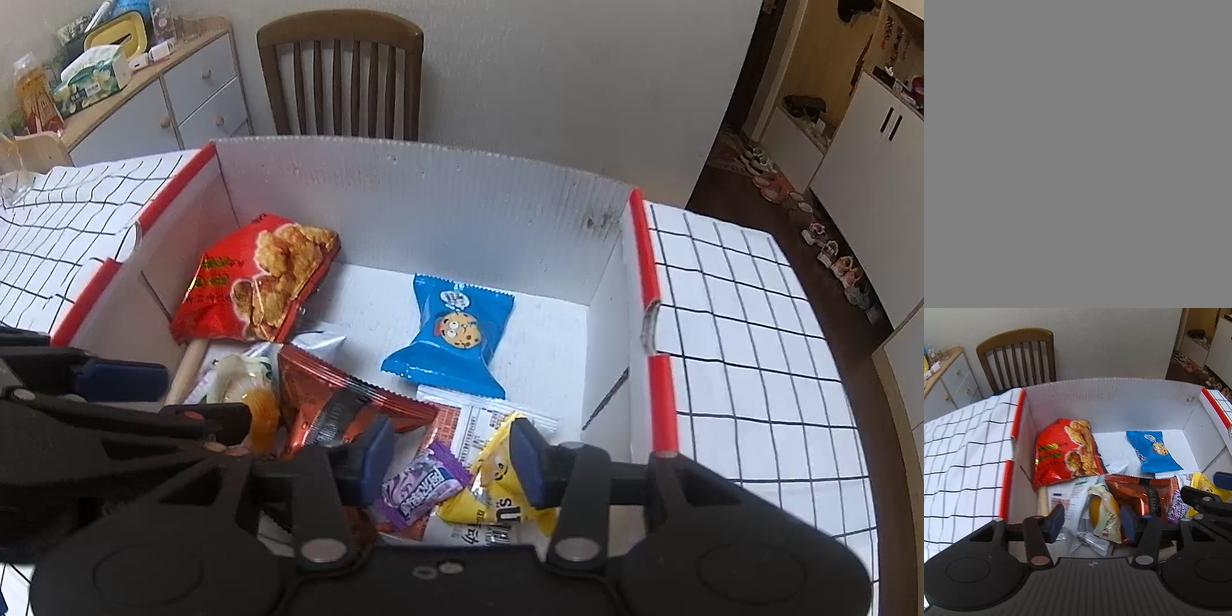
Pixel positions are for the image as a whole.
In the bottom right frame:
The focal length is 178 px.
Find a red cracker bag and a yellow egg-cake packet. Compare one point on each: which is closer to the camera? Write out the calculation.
Red cracker bag: pixel (1066, 449), depth ~ 21.7 cm
Yellow egg-cake packet: pixel (1106, 516), depth ~ 17.7 cm
Comparison: 17.7 < 21.7
Closer to the camera: yellow egg-cake packet
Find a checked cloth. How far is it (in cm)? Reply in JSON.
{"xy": [952, 455], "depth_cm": 28.2}
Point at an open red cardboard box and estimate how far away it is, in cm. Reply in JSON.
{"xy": [1113, 402], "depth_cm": 25.4}
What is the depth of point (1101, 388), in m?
0.231
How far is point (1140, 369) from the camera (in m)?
1.057
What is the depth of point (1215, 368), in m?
1.657
